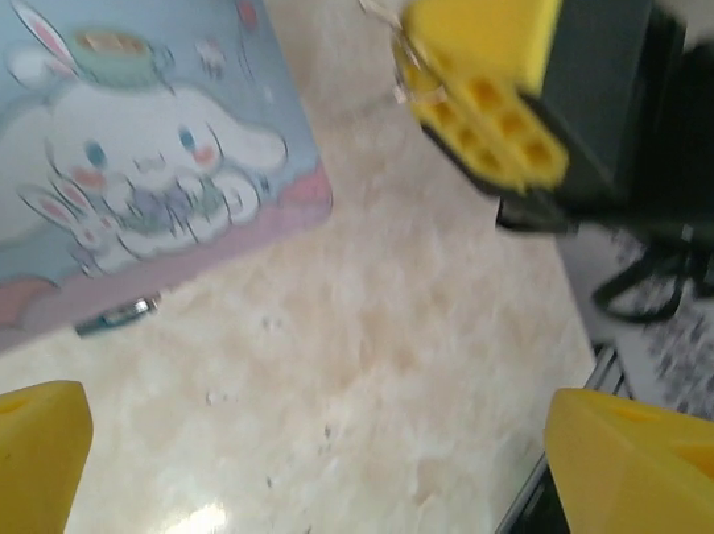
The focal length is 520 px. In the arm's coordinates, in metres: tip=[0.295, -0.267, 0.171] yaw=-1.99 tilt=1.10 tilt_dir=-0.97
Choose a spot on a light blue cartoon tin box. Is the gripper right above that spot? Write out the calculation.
Light blue cartoon tin box: at (99, 139)
Spot straight below the gripper: (25, 423)
Error right in the picture ≈ -0.021 m (as if seen from straight overhead; perspective puts the point's pixel right of the landing spot)
Error up in the picture ≈ 0.082 m
Picture right, in the arm's axes = (cos(yaw), sin(yaw)) = (cos(-1.99), sin(-1.99)) = (-0.407, -0.913)
Picture up, in the arm's axes = (-sin(yaw), cos(yaw)) = (0.913, -0.407)
Move = error right · picture right + error up · picture up = -0.021 · (-0.407, -0.913) + 0.082 · (0.913, -0.407) = (0.083, -0.014) m
Goal = tip + move = (0.295, -0.267) + (0.083, -0.014) = (0.378, -0.281) m
Distance to move = √(0.083² + (-0.014)²) = 0.084 m
Lined up (within 0.02 m)? 0.084 ≥ 0.02, so no
